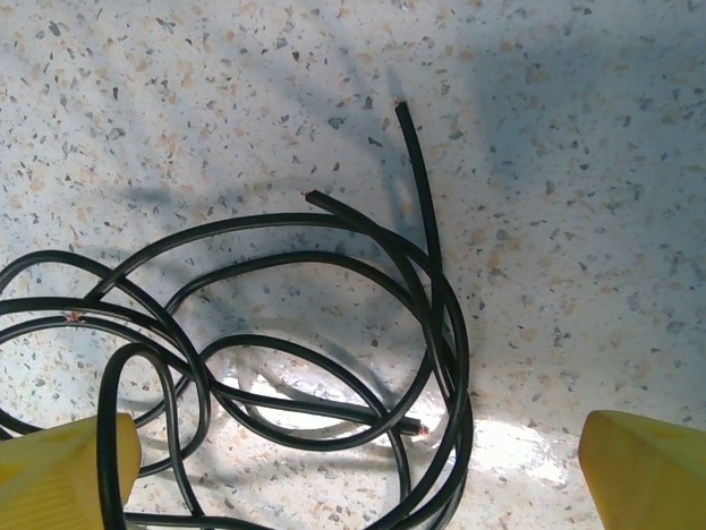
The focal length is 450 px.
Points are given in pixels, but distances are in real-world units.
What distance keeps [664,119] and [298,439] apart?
0.409 ft

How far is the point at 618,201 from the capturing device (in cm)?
10.4

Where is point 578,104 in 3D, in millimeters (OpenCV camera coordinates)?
(53, -38, 104)

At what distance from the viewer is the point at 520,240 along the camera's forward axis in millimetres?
111

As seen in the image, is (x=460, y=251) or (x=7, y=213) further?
(x=7, y=213)

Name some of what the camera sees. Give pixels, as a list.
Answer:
- black cable (447, 335)

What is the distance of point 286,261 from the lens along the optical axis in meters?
0.125

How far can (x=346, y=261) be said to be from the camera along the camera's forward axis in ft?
0.394

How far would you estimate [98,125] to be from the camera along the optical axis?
0.454 ft

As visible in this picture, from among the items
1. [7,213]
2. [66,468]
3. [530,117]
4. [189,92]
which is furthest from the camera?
[7,213]

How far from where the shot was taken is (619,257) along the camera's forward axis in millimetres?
106

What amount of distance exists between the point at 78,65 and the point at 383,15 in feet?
0.316

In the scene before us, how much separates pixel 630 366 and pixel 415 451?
6.0 centimetres

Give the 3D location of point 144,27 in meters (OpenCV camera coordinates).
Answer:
(-0.061, -0.070, 0.130)

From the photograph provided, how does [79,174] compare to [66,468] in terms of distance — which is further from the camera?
[79,174]

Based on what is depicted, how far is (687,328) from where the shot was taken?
0.340ft

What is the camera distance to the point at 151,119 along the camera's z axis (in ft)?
0.437

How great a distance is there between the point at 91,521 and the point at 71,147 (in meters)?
0.114
